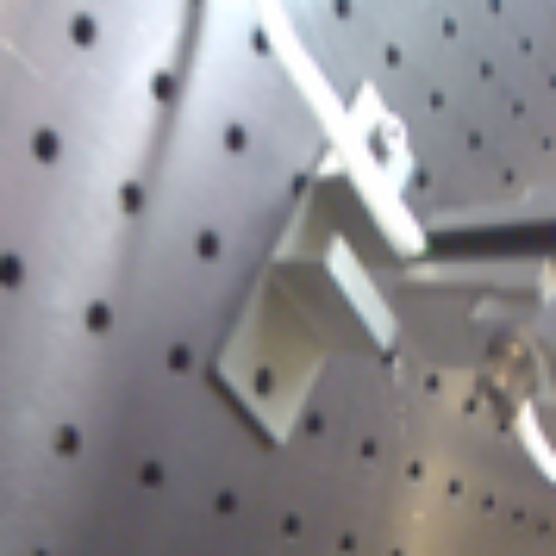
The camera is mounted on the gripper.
<question>What depth would a depth sensor at the camera report for the spot at x=28, y=53? Answer in a sentence.</question>
<answer>From where the picture was taken, the spot at x=28, y=53 is about 15.2 cm away.</answer>
<question>Work out whether the spot at x=490, y=65 or the spot at x=284, y=46 is the more distant one. Answer in a sentence.</question>
<answer>Of the spot at x=490, y=65 and the spot at x=284, y=46, the more distant from the viewpoint is the spot at x=490, y=65.</answer>
<question>Can you estimate how far the spot at x=284, y=46 is from the spot at x=340, y=552? Reply in plain English.</question>
<answer>Straight-line distance, the spot at x=340, y=552 to the spot at x=284, y=46: 12.6 cm.</answer>
<question>From the camera, how far is the spot at x=296, y=552? Use a full sentence.</question>
<answer>The camera's distance to the spot at x=296, y=552 comes out to 20.3 cm.</answer>
<question>Okay, the spot at x=203, y=59 versus the spot at x=377, y=71: which one's closer to the camera? Answer in a sentence.</question>
<answer>Between the spot at x=203, y=59 and the spot at x=377, y=71, the one more in the foreground is the spot at x=203, y=59.</answer>
<question>Give the depth of the spot at x=340, y=552 relative to the camera. Answer in a sentence.</question>
<answer>The distance from the camera to the spot at x=340, y=552 is 21.4 cm.</answer>
